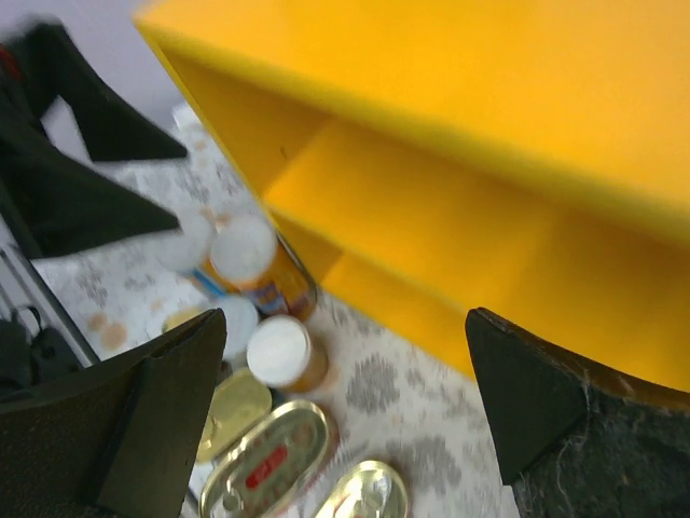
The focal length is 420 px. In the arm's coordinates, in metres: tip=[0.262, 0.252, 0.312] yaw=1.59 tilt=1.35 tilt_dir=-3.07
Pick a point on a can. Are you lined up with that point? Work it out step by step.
Can: at (281, 455)
Spot straight below the gripper: (423, 421)
Error right in the image ≈ -0.132 m
Error up in the image ≈ -0.033 m
Image right, in the arm's axes = (cos(yaw), sin(yaw)) = (cos(1.59), sin(1.59)) = (-0.019, 1.000)
Image up, in the arm's axes = (-sin(yaw), cos(yaw)) = (-1.000, -0.019)
Move = error right × image right + error up × image up = -0.132 × (-0.019, 1.000) + (-0.033) × (-1.000, -0.019) = (0.036, -0.131) m
New position = tip + move = (0.262, 0.252) + (0.036, -0.131) = (0.298, 0.121) m
Length of the move = √(0.036² + (-0.131)²) = 0.136 m
Lined up (within 0.02 m)? 0.136 ≥ 0.02, so no
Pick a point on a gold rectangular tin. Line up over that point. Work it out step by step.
Gold rectangular tin: at (370, 491)
Spot straight below the gripper: (423, 421)
Error right in the image ≈ -0.047 m
Error up in the image ≈ -0.063 m
Image right, in the arm's axes = (cos(yaw), sin(yaw)) = (cos(1.59), sin(1.59)) = (-0.019, 1.000)
Image up, in the arm's axes = (-sin(yaw), cos(yaw)) = (-1.000, -0.019)
Move = error right × image right + error up × image up = -0.047 × (-0.019, 1.000) + (-0.063) × (-1.000, -0.019) = (0.064, -0.046) m
New position = tip + move = (0.262, 0.252) + (0.064, -0.046) = (0.326, 0.206) m
Length of the move = √(0.064² + (-0.046)²) = 0.079 m
Lined up to begin with (within 0.02 m)? 0.079 ≥ 0.02, so no
